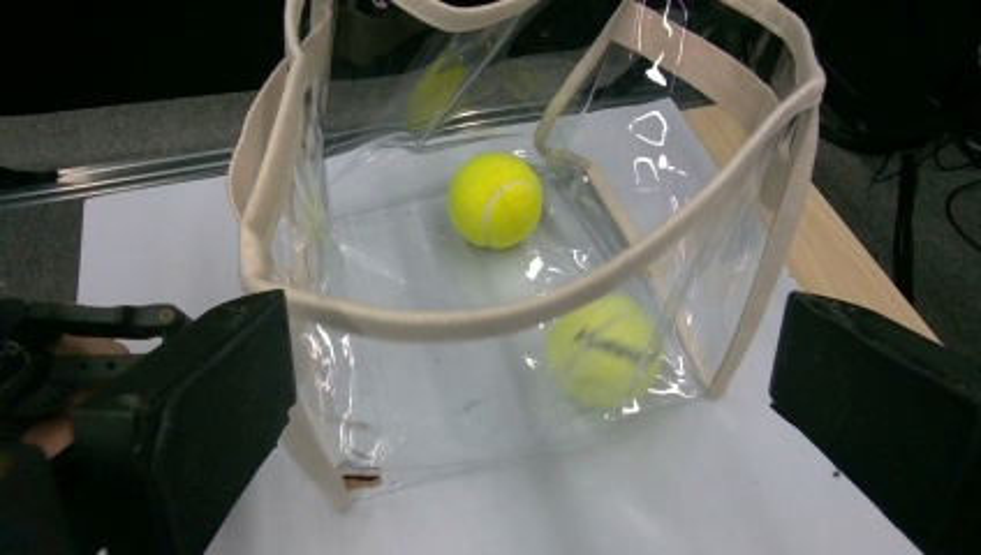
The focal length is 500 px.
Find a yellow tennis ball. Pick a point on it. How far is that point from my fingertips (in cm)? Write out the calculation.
Where the fingertips would meet: at (529, 306), depth ≈ 11.2 cm
Yellow tennis ball: at (496, 186), depth ≈ 33.2 cm
Forward = object depth - fingertip depth = 33.2 - 11.2 = 22.0 cm
Right of the fingertips ≈ -0.4 cm
Down from the fingertips ≈ -6.6 cm
Straight-line distance = sqrt(forward^2 + right^2 + down^2) = sqrt(22.0^2 + (-0.4)^2 + (-6.6)^2) = 23.0 cm
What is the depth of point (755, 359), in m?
0.345
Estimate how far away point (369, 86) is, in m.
0.280
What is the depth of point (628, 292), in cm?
36.6
